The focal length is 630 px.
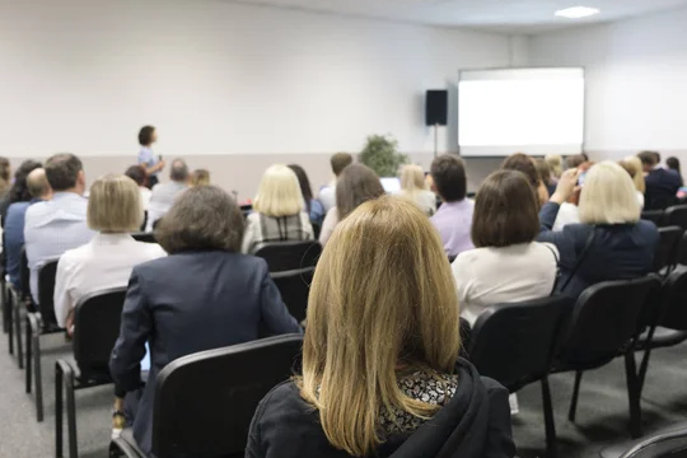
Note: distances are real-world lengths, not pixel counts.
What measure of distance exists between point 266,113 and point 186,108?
1306 millimetres

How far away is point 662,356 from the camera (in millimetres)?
4133

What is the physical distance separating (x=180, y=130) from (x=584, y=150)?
7.53 metres

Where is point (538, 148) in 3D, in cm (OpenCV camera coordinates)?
(362, -150, 1175)

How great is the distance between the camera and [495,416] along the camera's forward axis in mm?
1007

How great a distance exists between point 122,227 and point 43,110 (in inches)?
248

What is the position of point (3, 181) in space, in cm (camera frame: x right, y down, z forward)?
(-310, -43, 576)

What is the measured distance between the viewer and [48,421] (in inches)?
127

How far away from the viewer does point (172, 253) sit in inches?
82.7

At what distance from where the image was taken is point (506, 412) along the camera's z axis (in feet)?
3.37

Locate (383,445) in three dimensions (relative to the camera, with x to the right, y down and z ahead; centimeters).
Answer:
(6, 33, 97)

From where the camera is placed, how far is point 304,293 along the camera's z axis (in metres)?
3.15

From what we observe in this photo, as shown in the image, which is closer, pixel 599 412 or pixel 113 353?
pixel 113 353

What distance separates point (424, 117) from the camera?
38.9ft

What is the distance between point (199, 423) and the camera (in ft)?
5.84

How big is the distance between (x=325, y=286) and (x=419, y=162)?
11.0 metres

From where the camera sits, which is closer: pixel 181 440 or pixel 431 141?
pixel 181 440

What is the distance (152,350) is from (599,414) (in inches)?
92.5

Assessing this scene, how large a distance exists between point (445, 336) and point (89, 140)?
8.37m

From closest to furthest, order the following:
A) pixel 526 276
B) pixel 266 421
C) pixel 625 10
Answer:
pixel 266 421
pixel 526 276
pixel 625 10

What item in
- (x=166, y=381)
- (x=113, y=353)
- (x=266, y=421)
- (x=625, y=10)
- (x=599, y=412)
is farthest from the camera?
(x=625, y=10)

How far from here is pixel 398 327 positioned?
3.30 feet

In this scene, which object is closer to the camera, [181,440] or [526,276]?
[181,440]
